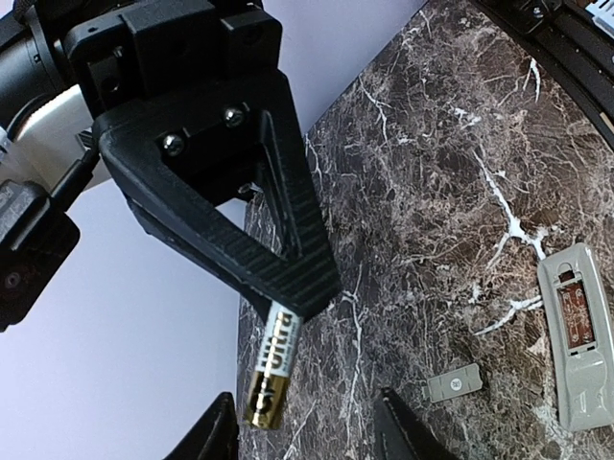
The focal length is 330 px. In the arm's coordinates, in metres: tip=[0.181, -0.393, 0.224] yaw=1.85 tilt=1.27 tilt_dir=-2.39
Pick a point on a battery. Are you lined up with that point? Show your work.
Battery: at (271, 367)
Spot straight below the gripper: (533, 385)
Error right in the picture ≈ 0.011 m (measured parallel to the ground, though from here the point appears left of the landing spot)
Error up in the picture ≈ 0.009 m
Picture right, in the arm's axes = (cos(yaw), sin(yaw)) = (cos(1.85), sin(1.85)) = (-0.276, 0.961)
Picture up, in the arm's axes = (-sin(yaw), cos(yaw)) = (-0.961, -0.276)
Move = error right · picture right + error up · picture up = 0.011 · (-0.276, 0.961) + 0.009 · (-0.961, -0.276) = (-0.012, 0.008) m
Goal = tip + move = (0.181, -0.393) + (-0.012, 0.008) = (0.169, -0.385) m
Distance to move = √((-0.012)² + 0.008²) = 0.014 m
Lined up (within 0.02 m)? 0.014 < 0.02, so yes
